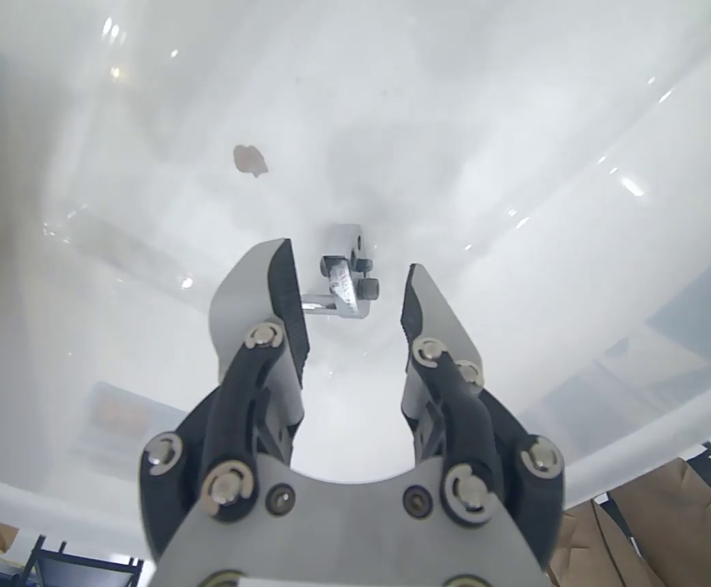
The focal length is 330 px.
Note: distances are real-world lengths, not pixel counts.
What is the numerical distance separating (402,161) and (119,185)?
129 mm

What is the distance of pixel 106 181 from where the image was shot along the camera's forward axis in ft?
0.44

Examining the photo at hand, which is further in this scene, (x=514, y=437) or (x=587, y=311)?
(x=587, y=311)

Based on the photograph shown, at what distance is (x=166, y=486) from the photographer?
0.06 metres

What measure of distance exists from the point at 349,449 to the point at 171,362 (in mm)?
157

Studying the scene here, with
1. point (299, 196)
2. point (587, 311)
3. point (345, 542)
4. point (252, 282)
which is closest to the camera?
point (345, 542)

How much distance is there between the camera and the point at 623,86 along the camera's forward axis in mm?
123

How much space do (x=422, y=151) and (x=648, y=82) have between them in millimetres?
91

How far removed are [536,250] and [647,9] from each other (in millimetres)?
105

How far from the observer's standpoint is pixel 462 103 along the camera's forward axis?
5.04 inches

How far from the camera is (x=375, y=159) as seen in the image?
0.461ft

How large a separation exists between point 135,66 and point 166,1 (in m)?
0.03

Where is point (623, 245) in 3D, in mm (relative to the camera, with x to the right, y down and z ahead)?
(136, -24, 168)

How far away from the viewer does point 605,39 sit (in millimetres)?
112

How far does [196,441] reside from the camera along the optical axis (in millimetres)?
73

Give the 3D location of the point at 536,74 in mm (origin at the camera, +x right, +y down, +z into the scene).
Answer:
(70, -84, 121)

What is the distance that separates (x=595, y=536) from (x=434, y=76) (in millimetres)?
940

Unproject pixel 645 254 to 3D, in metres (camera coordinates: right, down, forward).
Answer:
(0.149, -0.020, 0.170)

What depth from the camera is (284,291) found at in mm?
112

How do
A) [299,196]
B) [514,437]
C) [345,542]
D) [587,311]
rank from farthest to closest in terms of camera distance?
[587,311], [299,196], [514,437], [345,542]

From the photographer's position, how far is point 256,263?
11.1cm

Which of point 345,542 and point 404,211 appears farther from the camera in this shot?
point 404,211

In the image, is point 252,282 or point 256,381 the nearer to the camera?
point 256,381
